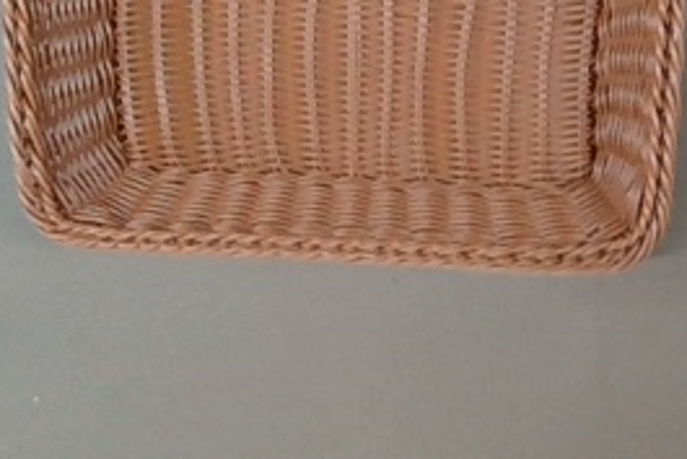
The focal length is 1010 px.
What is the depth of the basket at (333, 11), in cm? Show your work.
Physical size ≈ 34.6 cm
Edges: (5, 3), (679, 27)
Apparent size = sqrt((679 - 5)^2 + (27 - 3)^2) = 674 px
Depth = focal length * physical size / apparent size = 1010 * 34.6 / 674 = 51.8 cm
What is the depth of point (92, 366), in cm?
61.6
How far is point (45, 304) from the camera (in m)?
0.609
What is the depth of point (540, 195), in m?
0.581
